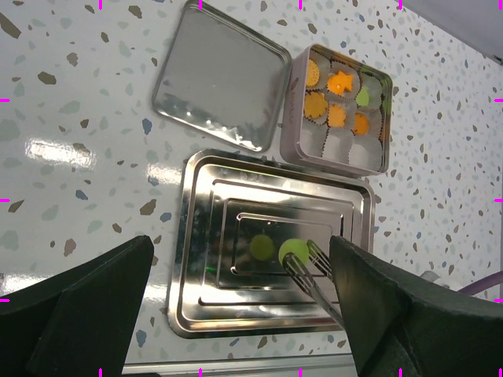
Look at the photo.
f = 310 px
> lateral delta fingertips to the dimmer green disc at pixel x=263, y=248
1.9 cm to the right
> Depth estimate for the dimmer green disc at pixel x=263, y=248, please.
46.5 cm
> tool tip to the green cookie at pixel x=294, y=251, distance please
35.5 cm
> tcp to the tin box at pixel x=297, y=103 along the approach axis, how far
32.7 cm
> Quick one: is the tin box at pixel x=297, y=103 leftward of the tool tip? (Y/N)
N
